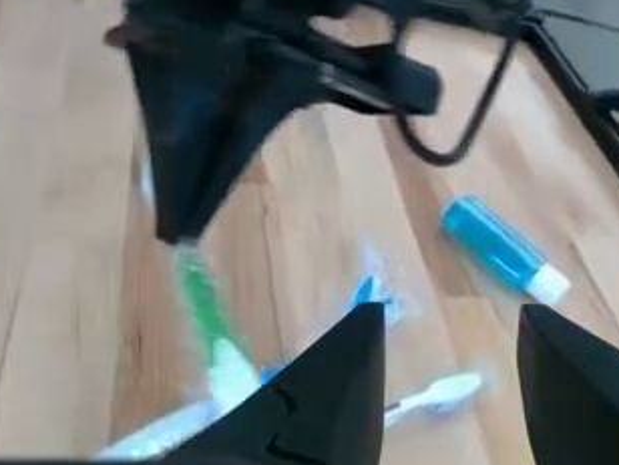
The spot at pixel 87,23 closer than the spot at pixel 147,97? True or false?
Answer: false
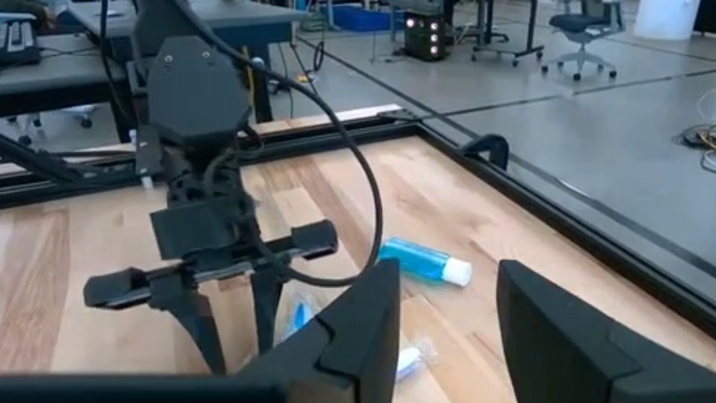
The spot at pixel 384,71 closer than the spot at pixel 400,170? True or false?
Answer: false
